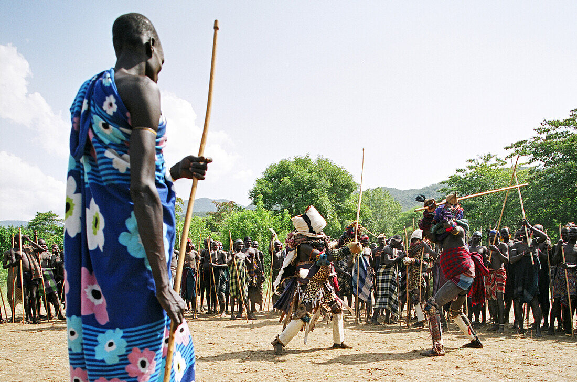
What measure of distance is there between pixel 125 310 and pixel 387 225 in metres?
69.0

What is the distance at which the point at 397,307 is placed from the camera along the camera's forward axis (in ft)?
36.4

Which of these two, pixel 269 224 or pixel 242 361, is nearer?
pixel 242 361

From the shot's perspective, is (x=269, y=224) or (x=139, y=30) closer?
(x=139, y=30)

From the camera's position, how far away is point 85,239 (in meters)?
2.03

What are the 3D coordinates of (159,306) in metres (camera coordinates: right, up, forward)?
(-0.61, -0.54, 1.97)

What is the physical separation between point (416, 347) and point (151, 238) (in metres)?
7.07

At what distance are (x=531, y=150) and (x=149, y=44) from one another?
29.2 meters

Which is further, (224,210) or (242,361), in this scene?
(224,210)

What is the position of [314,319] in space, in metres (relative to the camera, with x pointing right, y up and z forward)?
(0.44, -2.16, 7.08)

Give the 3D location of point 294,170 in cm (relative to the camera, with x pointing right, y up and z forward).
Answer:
(56, 215, 4303)

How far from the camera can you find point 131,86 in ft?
6.47

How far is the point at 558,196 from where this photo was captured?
23922 mm

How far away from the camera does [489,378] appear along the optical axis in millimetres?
5582

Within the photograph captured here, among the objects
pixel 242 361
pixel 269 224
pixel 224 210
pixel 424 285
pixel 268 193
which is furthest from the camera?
pixel 224 210

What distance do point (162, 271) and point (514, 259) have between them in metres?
9.61

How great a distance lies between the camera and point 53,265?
1303 cm

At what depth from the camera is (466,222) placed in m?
7.27

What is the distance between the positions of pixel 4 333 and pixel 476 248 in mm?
11736

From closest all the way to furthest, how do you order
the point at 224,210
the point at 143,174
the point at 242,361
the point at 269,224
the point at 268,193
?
1. the point at 143,174
2. the point at 242,361
3. the point at 269,224
4. the point at 268,193
5. the point at 224,210

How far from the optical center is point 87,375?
1.99 meters

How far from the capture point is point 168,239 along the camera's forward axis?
6.86 ft

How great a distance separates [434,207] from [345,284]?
19.8ft
